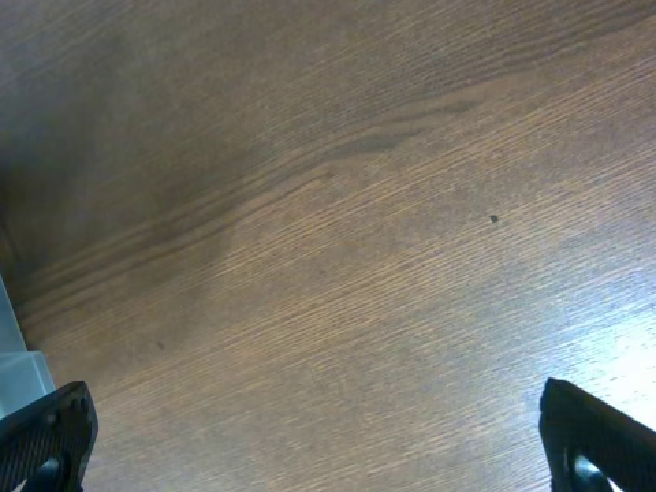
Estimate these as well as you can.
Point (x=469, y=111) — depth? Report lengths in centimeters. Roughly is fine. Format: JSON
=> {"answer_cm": 28}
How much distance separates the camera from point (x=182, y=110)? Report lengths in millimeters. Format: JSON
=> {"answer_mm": 306}
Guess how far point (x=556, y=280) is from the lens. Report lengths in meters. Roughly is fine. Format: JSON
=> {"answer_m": 0.27}
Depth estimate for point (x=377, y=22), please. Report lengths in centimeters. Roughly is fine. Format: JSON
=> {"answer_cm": 29}
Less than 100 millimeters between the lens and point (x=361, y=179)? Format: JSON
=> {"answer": false}
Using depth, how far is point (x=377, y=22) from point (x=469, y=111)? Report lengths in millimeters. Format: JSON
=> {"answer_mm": 85}
